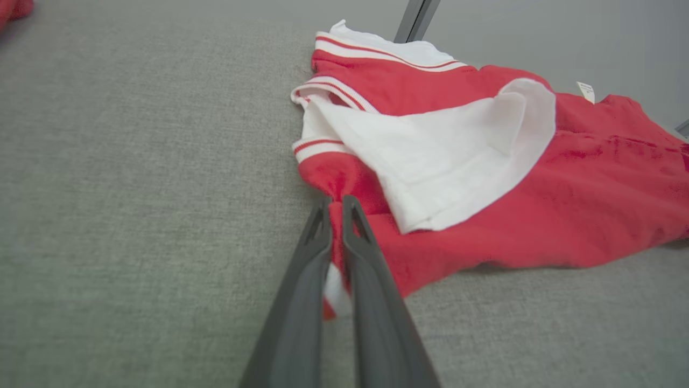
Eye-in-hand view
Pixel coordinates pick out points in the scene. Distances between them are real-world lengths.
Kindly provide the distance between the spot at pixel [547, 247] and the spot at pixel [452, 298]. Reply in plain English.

distance from the spot at pixel [547, 247] to the spot at pixel [452, 298] is roughly 0.061 metres

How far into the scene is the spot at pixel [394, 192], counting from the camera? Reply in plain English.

From where the picture was taken, the spot at pixel [394, 192] is about 0.110 metres away.

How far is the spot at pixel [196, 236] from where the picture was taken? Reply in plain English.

The distance from the camera to the spot at pixel [196, 236] comes out to 0.107 metres.

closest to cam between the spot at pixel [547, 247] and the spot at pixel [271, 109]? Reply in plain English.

Comparing how far the spot at pixel [547, 247] and the spot at pixel [271, 109] are from the camera, the nearer is the spot at pixel [547, 247].

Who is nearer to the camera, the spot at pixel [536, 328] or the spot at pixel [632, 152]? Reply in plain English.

In the depth comparison of the spot at pixel [536, 328] and the spot at pixel [632, 152], the closer one is the spot at pixel [536, 328].

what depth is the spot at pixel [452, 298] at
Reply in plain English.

In camera coordinates, the spot at pixel [452, 298] has a depth of 0.118 metres.

